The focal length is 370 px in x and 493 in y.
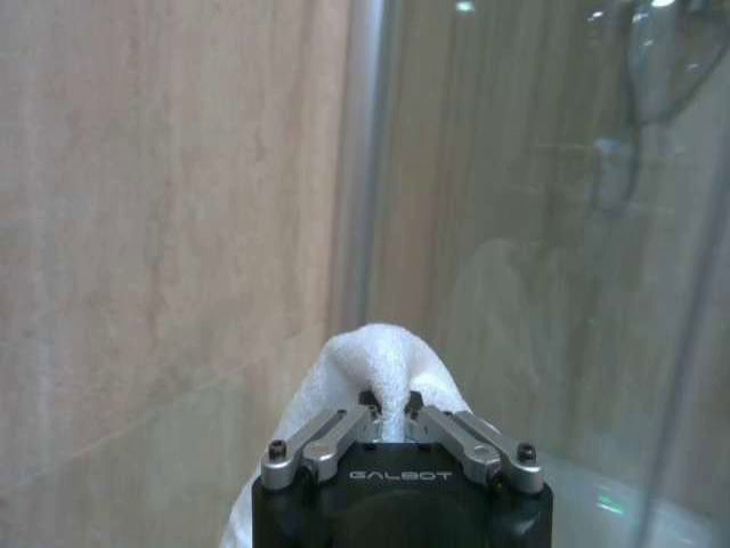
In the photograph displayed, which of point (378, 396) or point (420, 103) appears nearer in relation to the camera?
point (378, 396)

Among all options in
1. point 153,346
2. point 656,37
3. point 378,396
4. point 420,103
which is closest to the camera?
point 378,396

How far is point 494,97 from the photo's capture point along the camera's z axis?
37.1cm

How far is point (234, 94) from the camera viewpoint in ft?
0.847

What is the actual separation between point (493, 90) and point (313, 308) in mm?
245

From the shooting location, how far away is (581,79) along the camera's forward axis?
1.113 ft

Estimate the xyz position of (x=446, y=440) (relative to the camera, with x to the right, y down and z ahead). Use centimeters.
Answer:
(2.7, 4.4, 13.4)

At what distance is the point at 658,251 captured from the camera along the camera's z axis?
327 millimetres

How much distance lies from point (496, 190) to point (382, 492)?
0.313 m

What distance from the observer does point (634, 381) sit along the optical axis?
341mm

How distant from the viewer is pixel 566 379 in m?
0.366

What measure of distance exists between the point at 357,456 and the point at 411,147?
1.061 feet

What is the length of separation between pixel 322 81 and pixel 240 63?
10.0cm

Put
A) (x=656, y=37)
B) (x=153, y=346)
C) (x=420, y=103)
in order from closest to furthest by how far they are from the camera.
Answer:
(x=153, y=346)
(x=656, y=37)
(x=420, y=103)

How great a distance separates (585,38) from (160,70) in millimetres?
346

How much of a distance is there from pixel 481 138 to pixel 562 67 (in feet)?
0.275

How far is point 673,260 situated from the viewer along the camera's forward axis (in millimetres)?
322

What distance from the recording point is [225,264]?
0.896 ft

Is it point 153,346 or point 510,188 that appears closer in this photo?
point 153,346

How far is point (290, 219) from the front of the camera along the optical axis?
1.093ft

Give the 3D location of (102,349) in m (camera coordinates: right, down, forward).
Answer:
(-0.148, 0.029, 0.204)

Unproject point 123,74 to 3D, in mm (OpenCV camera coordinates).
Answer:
(-129, -80, 193)

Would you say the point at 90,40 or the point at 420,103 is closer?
the point at 90,40
